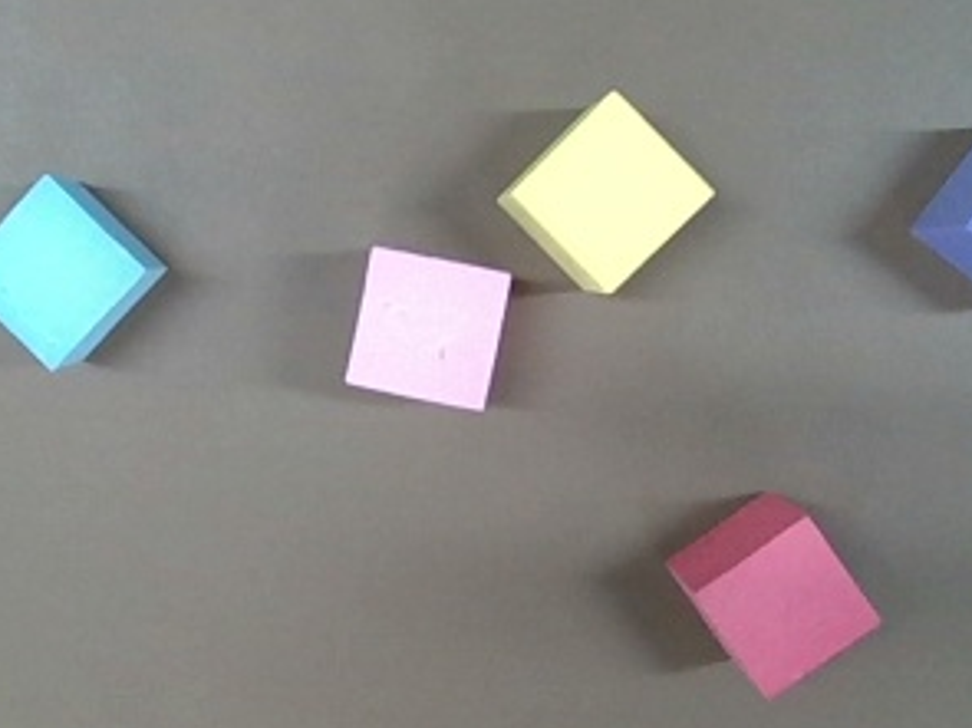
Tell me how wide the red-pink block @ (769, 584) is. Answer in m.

roughly 0.061 m

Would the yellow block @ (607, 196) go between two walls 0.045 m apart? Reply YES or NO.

NO

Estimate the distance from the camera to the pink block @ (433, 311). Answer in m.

roughly 0.540 m

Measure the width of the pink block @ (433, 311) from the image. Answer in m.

roughly 0.059 m

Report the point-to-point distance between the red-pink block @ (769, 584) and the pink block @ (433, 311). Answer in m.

roughly 0.188 m

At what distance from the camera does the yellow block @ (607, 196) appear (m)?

roughly 0.531 m

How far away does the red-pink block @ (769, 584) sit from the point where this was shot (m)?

roughly 0.551 m

